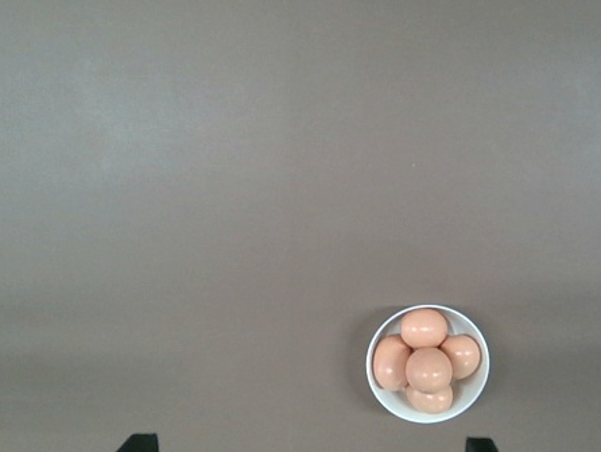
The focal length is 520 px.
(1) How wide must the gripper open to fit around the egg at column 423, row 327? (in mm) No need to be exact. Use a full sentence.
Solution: The egg at column 423, row 327 has a width of 46 mm.
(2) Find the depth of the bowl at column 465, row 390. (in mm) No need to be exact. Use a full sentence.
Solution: From the lens, the bowl at column 465, row 390 is about 515 mm away.
